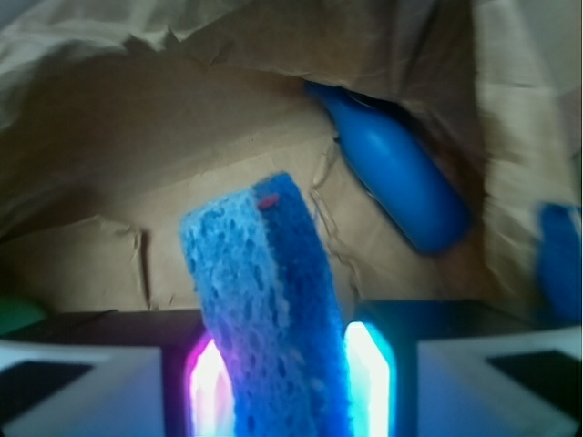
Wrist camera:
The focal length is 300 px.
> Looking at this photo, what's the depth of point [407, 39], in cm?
About 8.7 centimeters.
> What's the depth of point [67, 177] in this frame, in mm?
Somewhere near 153 millimeters.
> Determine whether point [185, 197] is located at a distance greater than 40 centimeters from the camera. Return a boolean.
False
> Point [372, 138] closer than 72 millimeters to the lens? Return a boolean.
False
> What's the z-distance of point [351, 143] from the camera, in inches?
6.0 inches or so.
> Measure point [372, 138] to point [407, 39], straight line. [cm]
About 6.1 centimeters, straight-line.
